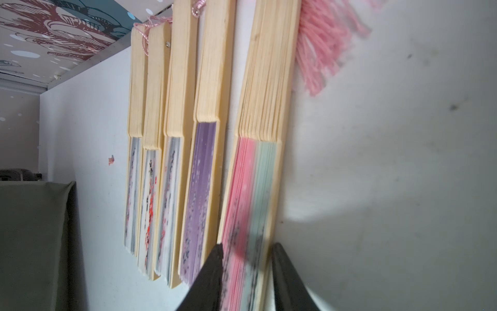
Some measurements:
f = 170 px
Query: Does the pink-and-green fan fall outside a 2 inches band around the gripper's pointing axis? (Note: this means strictly more than that distance away.)
Write 1 for yes and 0 for no.
Result: 0
Query: Which way — left or right — should the gripper slide to avoid the purple fan seen at 198,188?
Result: right
Query: moving the gripper 1.4 inches forward: do the fingertips end up past the pink-and-green fan seen at 256,188? Write 1 for yes and 0 for no.
Result: 1
